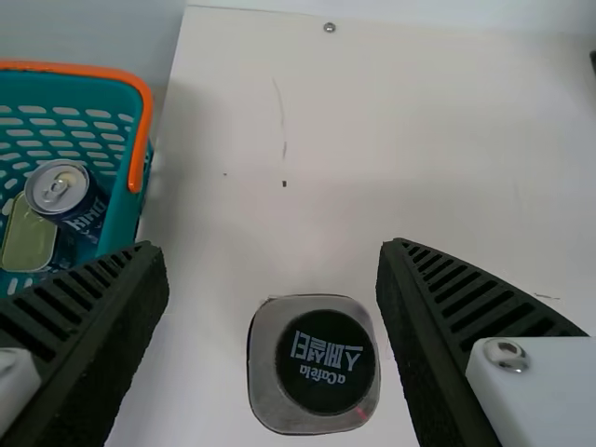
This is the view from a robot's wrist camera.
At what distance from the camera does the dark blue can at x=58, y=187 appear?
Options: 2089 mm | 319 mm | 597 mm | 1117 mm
319 mm
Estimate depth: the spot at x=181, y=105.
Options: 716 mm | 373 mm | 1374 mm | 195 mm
373 mm
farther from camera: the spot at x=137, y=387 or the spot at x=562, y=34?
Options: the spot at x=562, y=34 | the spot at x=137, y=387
the spot at x=562, y=34
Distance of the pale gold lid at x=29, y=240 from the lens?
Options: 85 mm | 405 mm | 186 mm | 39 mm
405 mm
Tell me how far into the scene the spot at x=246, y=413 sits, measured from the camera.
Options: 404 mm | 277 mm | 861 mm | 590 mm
277 mm
